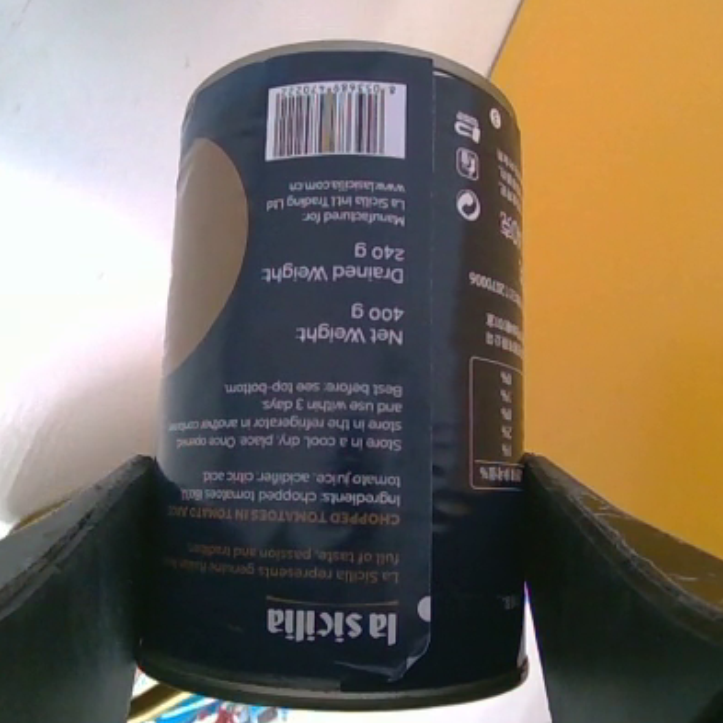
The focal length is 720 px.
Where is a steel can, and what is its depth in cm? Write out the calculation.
Pixel: (337, 565)
Opposite edges: (332, 43), (332, 707)
Apparent size = 707 - 43 = 664 px
Actual size ≈ 10.7 cm
Depth = focal length * actual size / apparent size = 720 * 10.7 / 664 = 11.6 cm
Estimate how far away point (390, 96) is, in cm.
12.1
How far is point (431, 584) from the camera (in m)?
0.109
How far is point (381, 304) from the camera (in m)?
0.114
